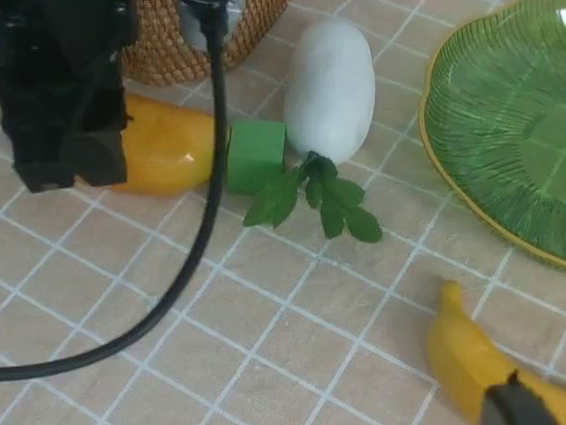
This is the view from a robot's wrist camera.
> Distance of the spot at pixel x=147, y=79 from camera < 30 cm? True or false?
false
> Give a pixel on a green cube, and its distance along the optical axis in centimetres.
x=256, y=154, 55.9 cm
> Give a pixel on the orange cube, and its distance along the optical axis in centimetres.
I can't answer that: there isn't an orange cube in the photo.
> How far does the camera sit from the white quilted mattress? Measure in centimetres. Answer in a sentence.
The camera can't see the white quilted mattress from here.
